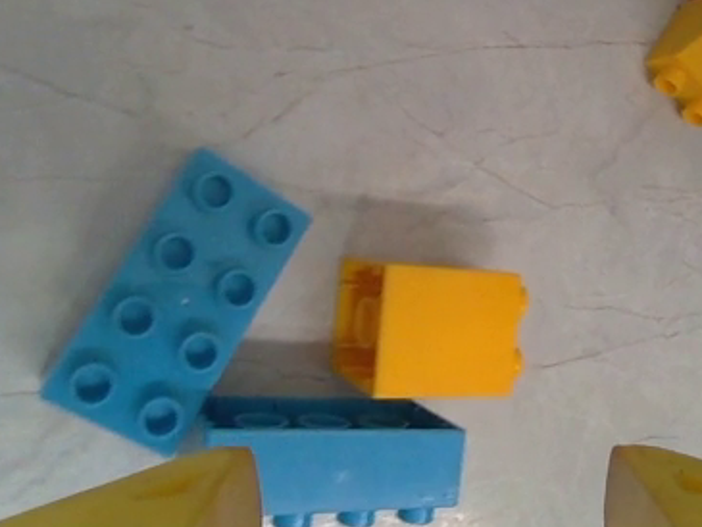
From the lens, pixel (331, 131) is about 8 inches away.
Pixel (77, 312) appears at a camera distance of 7 inches.
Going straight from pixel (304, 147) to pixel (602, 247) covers 4 inches.
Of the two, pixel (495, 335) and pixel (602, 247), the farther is pixel (602, 247).
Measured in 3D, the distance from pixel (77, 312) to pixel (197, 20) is 3 inches.
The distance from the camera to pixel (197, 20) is 7 inches.
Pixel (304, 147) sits 8 inches from the camera.
